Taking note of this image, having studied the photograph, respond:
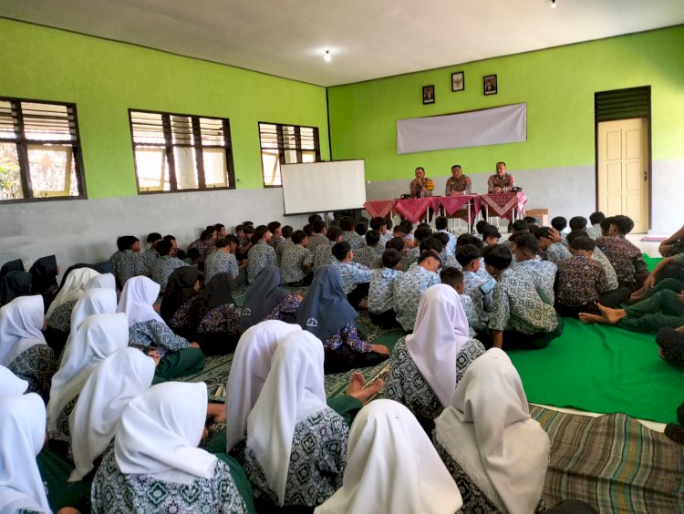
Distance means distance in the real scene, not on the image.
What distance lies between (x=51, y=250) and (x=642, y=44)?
30.2 feet

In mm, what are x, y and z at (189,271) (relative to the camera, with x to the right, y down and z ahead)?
(-1159, 107, 3879)

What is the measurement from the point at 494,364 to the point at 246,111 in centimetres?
834

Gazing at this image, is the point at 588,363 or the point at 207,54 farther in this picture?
the point at 207,54

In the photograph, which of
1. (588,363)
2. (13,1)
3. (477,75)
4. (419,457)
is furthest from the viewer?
(477,75)

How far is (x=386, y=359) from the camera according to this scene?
337 centimetres

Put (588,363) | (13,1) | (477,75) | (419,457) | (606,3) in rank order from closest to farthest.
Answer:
(419,457)
(588,363)
(13,1)
(606,3)
(477,75)

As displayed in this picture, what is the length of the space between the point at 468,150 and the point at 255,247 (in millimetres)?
5425

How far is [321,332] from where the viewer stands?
3166 millimetres

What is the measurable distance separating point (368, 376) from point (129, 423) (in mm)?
1984

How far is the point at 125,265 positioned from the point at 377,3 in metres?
4.42

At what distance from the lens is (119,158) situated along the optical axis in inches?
276

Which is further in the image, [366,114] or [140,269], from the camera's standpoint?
[366,114]

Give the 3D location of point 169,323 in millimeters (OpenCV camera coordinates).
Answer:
(-1313, 509, 3883)

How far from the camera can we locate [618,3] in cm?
671

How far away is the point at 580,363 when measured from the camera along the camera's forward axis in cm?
315

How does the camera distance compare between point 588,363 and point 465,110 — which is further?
point 465,110

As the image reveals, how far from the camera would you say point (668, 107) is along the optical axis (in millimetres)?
8141

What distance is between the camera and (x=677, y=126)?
26.7ft

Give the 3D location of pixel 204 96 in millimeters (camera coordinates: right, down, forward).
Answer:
(-2218, -2601, 8258)

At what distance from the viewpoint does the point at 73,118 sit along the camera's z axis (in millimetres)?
6508

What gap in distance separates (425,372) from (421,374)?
1.0 inches

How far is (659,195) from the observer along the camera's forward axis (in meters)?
8.34
